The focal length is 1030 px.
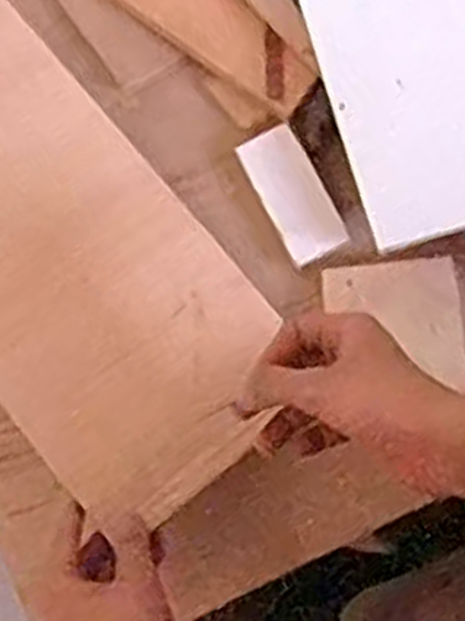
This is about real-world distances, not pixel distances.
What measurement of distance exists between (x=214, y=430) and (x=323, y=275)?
13.0 cm

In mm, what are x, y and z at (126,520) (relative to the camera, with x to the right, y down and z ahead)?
(-66, 132, 664)

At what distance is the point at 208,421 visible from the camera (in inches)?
26.88

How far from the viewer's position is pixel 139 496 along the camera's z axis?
670 mm

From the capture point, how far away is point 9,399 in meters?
0.685

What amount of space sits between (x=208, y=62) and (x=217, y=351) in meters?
0.209

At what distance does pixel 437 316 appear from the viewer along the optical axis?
690 mm

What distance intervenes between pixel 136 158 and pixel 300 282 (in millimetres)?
144

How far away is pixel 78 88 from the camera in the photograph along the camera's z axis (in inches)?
29.01

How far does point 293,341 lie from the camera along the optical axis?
22.50 inches

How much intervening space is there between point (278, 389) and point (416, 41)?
11.19 inches

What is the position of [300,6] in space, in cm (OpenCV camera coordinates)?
(4.7, -21.1, 70.3)

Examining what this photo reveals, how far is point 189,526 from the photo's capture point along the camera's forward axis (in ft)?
2.038

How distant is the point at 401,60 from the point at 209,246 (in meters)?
0.182

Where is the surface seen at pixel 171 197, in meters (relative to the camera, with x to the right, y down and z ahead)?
(-0.042, -0.079, 0.720)

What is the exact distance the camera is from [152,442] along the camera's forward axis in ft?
2.235

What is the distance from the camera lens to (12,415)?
0.684m

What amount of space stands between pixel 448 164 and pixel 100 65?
0.873 ft
